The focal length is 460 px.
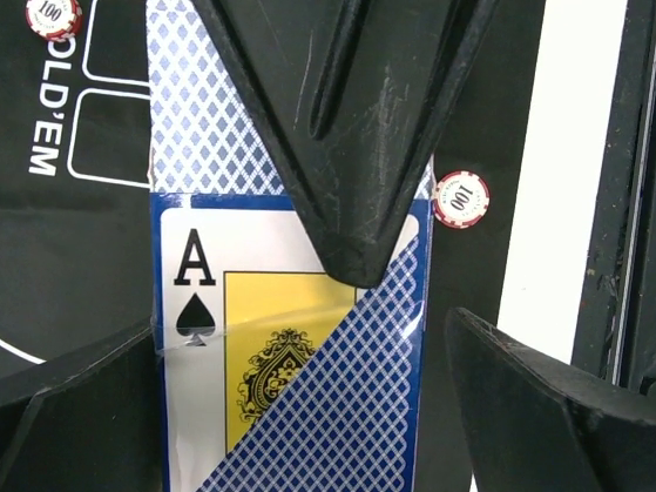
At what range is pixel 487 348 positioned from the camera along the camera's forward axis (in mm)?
109

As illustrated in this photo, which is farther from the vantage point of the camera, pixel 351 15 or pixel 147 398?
pixel 147 398

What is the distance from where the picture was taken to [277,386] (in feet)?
0.365

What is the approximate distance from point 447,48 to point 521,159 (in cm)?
27.9

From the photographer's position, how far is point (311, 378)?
111mm

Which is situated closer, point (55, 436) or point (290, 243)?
point (55, 436)

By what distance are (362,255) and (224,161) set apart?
0.123 ft

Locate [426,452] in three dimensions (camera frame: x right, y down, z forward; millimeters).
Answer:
(74, 154, 336)

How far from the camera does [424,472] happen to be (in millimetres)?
336

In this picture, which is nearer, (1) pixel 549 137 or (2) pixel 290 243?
(2) pixel 290 243

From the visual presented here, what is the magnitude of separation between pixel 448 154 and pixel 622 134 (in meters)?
0.129

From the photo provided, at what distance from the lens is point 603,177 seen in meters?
0.338

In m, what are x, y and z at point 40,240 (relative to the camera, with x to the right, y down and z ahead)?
(-0.229, -0.005, 0.368)

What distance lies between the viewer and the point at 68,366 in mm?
91

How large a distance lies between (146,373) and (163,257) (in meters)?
0.030

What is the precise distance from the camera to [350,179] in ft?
0.321

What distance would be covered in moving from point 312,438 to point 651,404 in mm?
73

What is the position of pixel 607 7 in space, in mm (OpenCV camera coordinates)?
(207, -177, 342)

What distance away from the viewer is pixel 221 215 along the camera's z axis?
0.107 metres

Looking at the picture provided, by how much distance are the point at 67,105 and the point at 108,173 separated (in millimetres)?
65

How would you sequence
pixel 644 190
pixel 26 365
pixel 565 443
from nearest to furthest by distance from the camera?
pixel 565 443 → pixel 644 190 → pixel 26 365

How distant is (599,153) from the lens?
339 millimetres

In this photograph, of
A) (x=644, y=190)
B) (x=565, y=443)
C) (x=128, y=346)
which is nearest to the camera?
(x=565, y=443)
